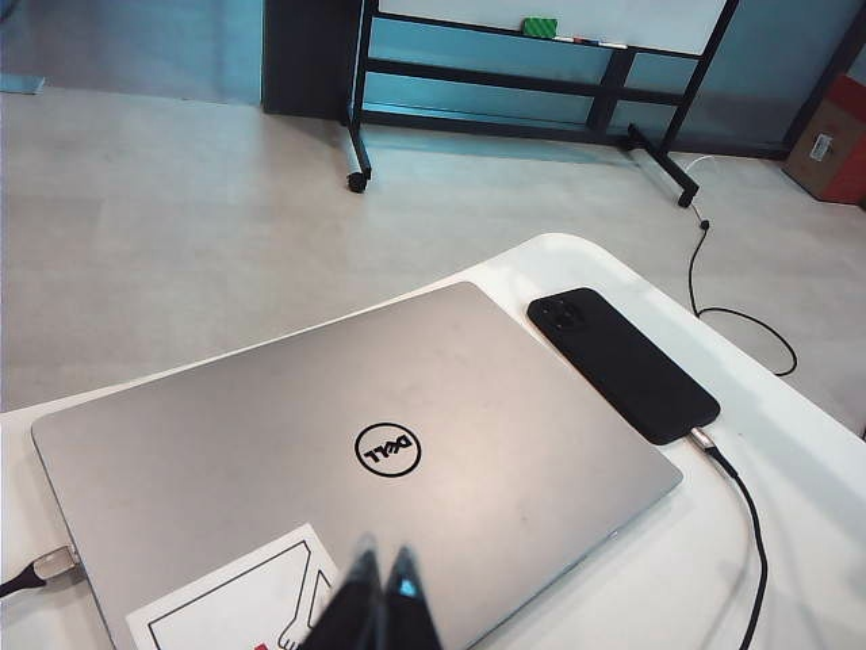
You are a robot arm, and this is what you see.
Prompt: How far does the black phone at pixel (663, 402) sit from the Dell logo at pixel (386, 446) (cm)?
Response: 22.5 cm.

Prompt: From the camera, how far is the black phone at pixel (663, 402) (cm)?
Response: 47.0 cm.

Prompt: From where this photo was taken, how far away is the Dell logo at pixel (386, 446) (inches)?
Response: 14.6 in.

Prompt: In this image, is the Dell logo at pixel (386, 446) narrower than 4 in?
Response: Yes.

